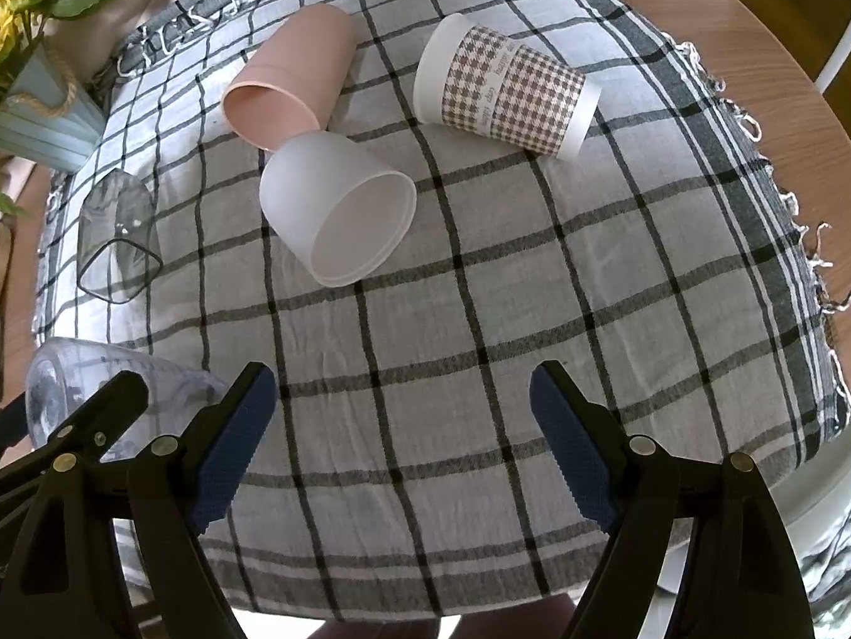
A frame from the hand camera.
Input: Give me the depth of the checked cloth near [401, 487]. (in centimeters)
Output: It's 17.7 centimeters away.
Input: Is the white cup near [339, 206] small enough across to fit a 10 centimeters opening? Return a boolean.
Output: true
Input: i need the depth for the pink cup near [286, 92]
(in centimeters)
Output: Approximately 20.2 centimeters.
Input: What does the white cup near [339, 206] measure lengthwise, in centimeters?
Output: About 8.3 centimeters.
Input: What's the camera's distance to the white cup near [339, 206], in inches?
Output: Roughly 6.5 inches from the viewpoint.
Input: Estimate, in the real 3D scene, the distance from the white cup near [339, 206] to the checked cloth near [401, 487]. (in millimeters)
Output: My estimate is 143 millimeters.
